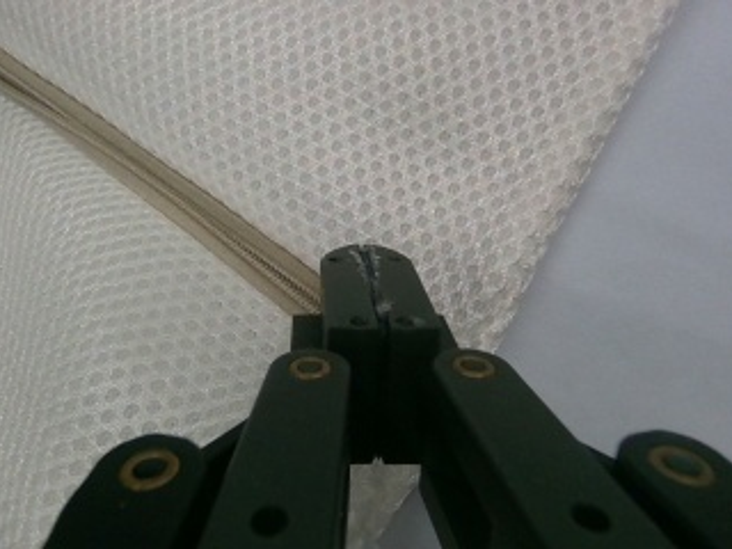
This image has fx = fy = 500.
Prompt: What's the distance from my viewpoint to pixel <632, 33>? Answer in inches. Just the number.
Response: 4.7

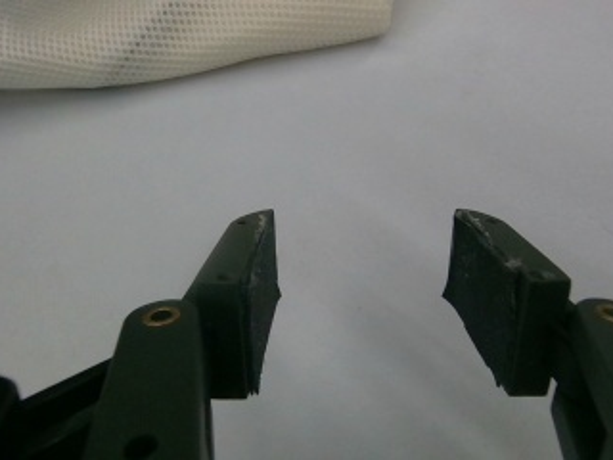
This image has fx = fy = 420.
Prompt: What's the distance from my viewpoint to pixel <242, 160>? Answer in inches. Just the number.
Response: 8.3

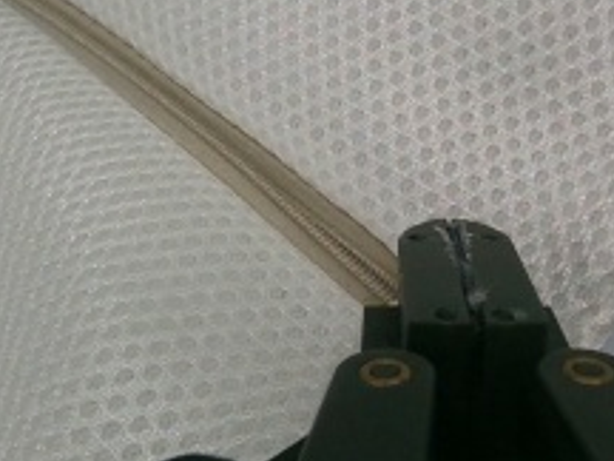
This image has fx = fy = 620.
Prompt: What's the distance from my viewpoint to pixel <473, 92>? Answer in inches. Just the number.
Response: 4.6

